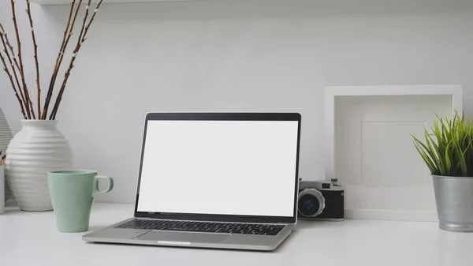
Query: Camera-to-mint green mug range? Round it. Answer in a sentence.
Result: The mint green mug appears at a camera distance of 1.4 m.
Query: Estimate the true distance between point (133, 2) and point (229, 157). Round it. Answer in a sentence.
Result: The distance of point (133, 2) from point (229, 157) is about 0.4 m.
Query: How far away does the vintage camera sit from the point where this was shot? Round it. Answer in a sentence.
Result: Relative to the camera, the vintage camera sits at a depth of 1.5 m.
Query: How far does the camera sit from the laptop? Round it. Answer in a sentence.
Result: The camera sees the laptop at a depth of 1.5 m.
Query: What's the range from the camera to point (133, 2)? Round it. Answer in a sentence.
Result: The range from the camera to point (133, 2) is 1.7 m.
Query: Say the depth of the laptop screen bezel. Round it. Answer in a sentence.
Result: The z-distance from the camera to the laptop screen bezel is 1.5 m.
